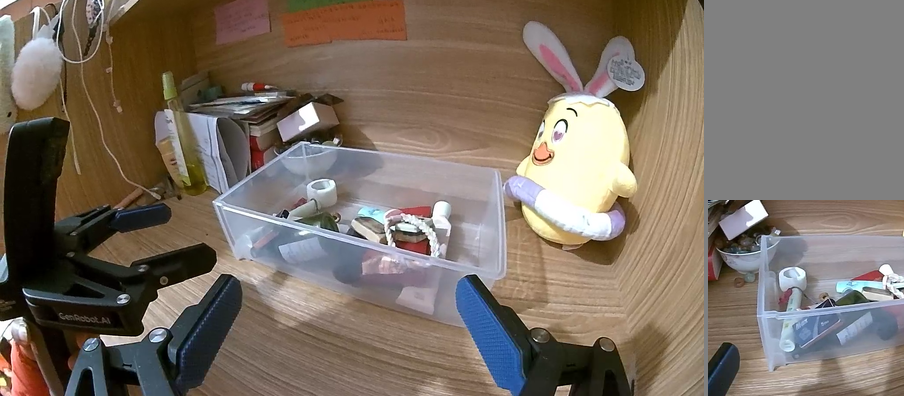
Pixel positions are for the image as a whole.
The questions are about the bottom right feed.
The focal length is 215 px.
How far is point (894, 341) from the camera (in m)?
0.228
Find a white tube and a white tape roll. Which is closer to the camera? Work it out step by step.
White tube: pixel (789, 325), depth ≈ 16.7 cm
White tape roll: pixel (792, 277), depth ≈ 31.0 cm
Depths: 16.7 < 31.0
Answer: white tube
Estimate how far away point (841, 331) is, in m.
0.190
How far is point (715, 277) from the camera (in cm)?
29.8
